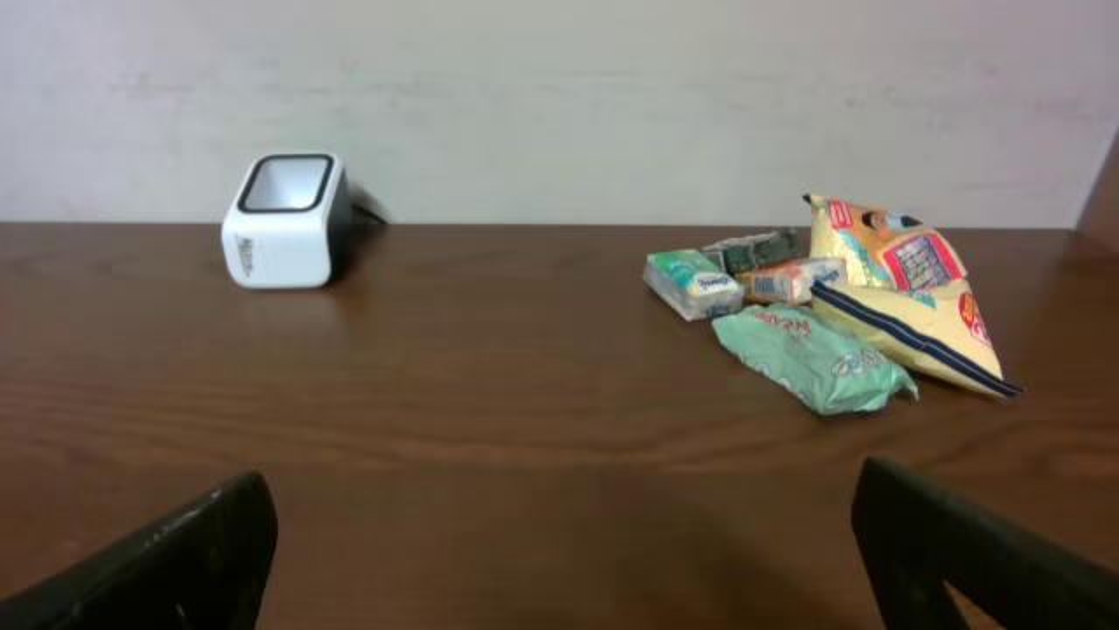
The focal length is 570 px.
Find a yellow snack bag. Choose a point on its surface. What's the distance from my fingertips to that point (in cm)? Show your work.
Where the fingertips would meet: pixel (553, 521), depth ≈ 9.5 cm
Yellow snack bag: pixel (922, 326), depth ≈ 35.2 cm
Ahead = object depth - fingertip depth = 35.2 - 9.5 = 25.7 cm
Right of the fingertips ≈ 23.0 cm
Down from the fingertips ≈ -2.6 cm
Distance = sqrt(ahead^2 + right^2 + down^2) = sqrt(25.7^2 + 23.0^2 + (-2.6)^2) = 34.6 cm
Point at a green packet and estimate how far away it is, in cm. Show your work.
Position in the image: (813, 357)
Opposite edges: (743, 311), (882, 405)
Span in the image = sqrt((882 - 743)^2 + (405 - 311)^2) = 168 px
Physical span ≈ 10.3 cm
Depth = focal length * physical span / span in the image = 570 * 10.3 / 168 = 34.9 cm
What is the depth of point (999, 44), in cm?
52.3
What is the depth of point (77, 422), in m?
0.359
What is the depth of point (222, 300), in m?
0.489
